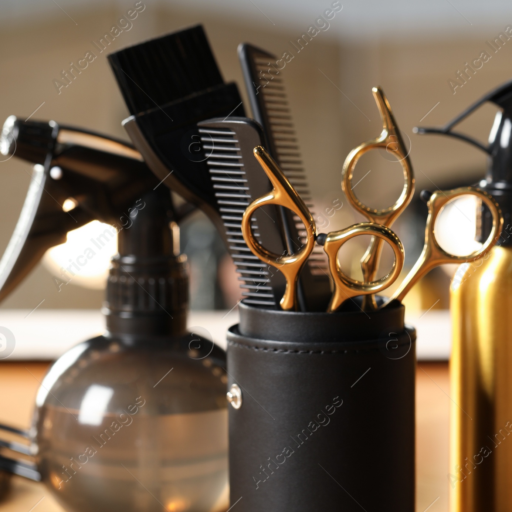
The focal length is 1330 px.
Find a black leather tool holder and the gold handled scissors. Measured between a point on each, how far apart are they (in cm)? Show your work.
Black leather tool holder: pixel (321, 450), depth ≈ 51.9 cm
Gold handled scissors: pixel (405, 195), depth ≈ 53.6 cm
Offset across the image ≈ 10.6 cm
Depth offset = 53.6 - 51.9 = 1.7 cm
Total distance = √(offset across the image² + depth offset²) = √(10.6² + 1.7²) = 10.7 cm
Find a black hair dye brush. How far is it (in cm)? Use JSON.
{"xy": [176, 108], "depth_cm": 56.1}
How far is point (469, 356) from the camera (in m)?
0.571
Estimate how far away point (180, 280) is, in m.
0.602
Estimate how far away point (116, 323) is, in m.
0.599
